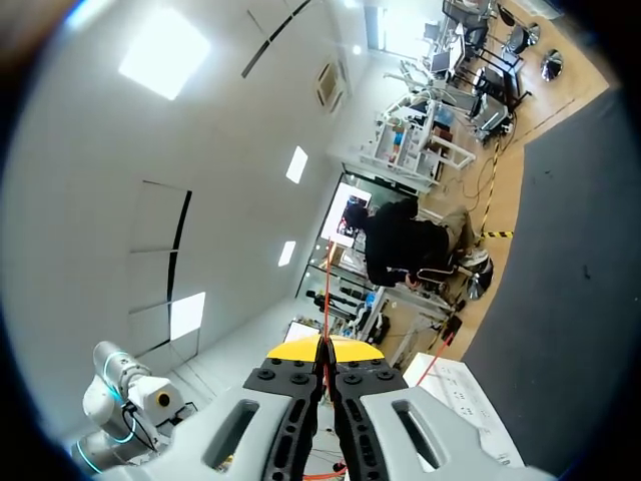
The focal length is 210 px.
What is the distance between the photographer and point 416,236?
135.3cm

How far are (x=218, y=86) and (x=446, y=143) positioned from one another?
261.5cm

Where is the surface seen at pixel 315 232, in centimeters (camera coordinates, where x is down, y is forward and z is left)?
(-33.9, 583.4, 27.5)

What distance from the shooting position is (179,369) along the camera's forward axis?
2045 mm

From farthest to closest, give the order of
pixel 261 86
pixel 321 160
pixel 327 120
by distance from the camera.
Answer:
pixel 321 160
pixel 327 120
pixel 261 86

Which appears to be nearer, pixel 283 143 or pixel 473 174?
pixel 473 174

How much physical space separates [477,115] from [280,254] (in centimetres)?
420.2

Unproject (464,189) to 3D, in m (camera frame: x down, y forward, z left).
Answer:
(-0.722, 2.262, -1.805)

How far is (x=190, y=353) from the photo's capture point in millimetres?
2358

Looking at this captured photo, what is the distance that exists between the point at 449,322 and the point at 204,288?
2798mm

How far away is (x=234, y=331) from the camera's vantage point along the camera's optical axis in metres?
3.542

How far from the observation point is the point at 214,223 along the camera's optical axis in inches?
85.49

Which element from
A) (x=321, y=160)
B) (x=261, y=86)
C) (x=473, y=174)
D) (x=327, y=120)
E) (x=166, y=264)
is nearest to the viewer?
(x=166, y=264)

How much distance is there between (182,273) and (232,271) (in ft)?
3.388

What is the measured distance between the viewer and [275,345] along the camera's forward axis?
3.641 m

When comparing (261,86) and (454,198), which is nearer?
(261,86)

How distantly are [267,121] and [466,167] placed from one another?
2719mm

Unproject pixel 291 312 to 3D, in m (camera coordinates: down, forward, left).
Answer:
(1.727, 5.225, 0.877)

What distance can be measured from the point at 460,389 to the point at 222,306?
11.012ft

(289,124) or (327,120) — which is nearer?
(289,124)

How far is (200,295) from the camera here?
230.1 cm

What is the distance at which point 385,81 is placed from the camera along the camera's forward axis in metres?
3.856

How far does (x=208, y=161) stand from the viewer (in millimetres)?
1699
